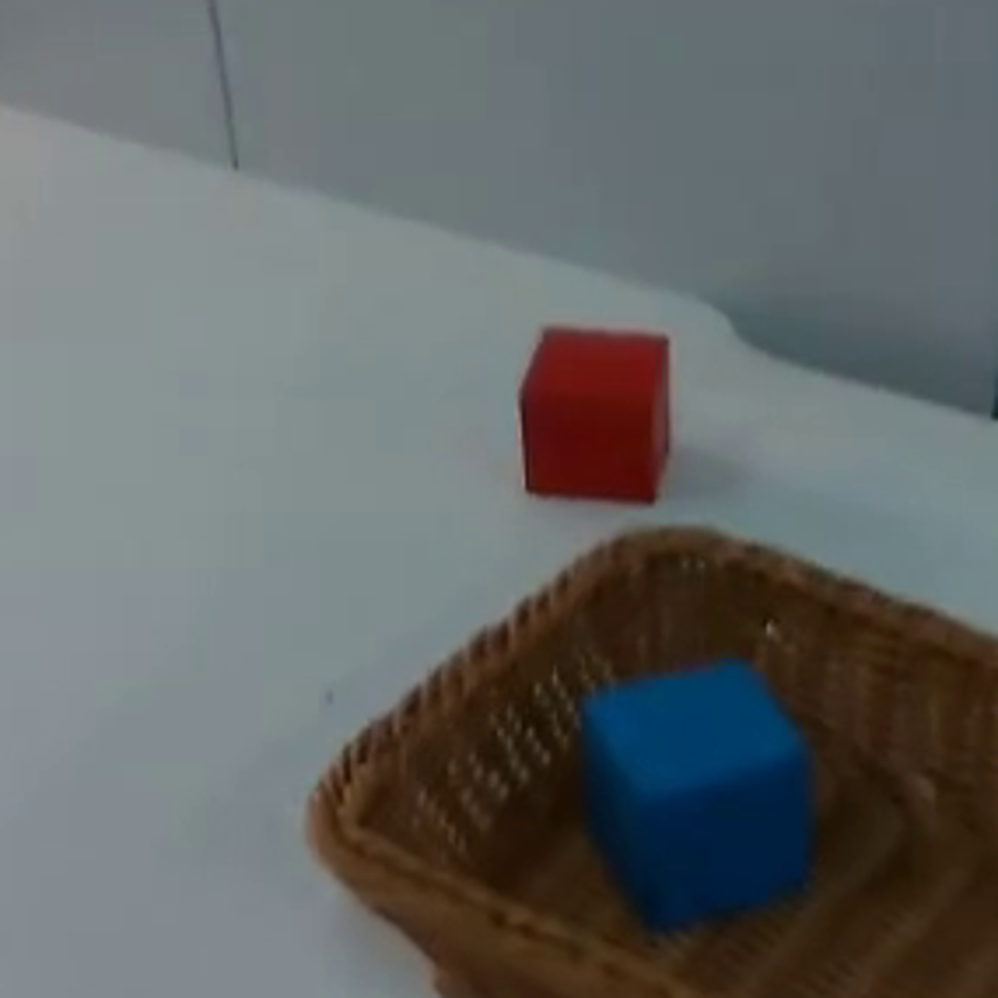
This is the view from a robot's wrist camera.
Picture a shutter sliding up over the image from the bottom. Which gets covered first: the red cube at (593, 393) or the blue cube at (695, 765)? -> the blue cube
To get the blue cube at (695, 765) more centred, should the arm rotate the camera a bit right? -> yes
